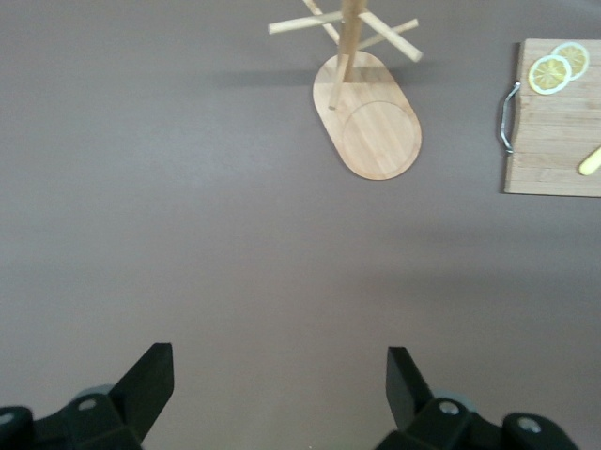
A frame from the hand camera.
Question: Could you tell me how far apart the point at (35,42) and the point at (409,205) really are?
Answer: 69.5 cm

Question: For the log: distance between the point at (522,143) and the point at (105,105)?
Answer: 69.8 cm

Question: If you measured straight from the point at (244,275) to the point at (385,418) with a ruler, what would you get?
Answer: 36.9 cm

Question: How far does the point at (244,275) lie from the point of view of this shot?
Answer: 64.6 cm

